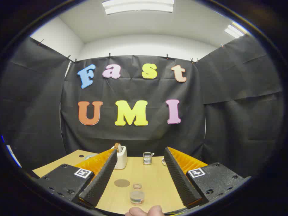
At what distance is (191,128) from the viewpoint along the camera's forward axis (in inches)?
38.63

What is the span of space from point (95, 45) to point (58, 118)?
1.712 meters

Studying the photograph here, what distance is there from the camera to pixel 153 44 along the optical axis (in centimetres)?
137.5

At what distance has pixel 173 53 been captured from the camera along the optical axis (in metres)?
1.307

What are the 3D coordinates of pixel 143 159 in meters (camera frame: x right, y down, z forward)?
(0.000, 0.473, 0.696)

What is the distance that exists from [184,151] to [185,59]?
1.474 meters

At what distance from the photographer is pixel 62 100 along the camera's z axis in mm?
968

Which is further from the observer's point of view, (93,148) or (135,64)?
(135,64)

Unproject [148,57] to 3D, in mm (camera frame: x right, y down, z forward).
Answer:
(70, -796, 1192)

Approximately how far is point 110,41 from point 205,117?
7.182 feet

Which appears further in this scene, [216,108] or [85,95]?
[85,95]

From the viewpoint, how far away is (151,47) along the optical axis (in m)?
1.345

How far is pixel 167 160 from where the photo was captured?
0.398 feet

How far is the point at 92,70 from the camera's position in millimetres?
1127

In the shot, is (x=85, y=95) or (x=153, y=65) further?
(x=153, y=65)

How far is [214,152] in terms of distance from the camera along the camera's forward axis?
0.755 meters

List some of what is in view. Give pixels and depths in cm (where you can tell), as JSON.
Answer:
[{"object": "small clear bottle", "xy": [137, 194]}, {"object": "white holder", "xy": [121, 157], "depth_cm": 59.2}, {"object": "flat round brown coaster", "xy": [122, 182], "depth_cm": 41.7}, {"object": "wooden table", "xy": [156, 180], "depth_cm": 45.9}]

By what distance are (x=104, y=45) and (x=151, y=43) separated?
888 millimetres
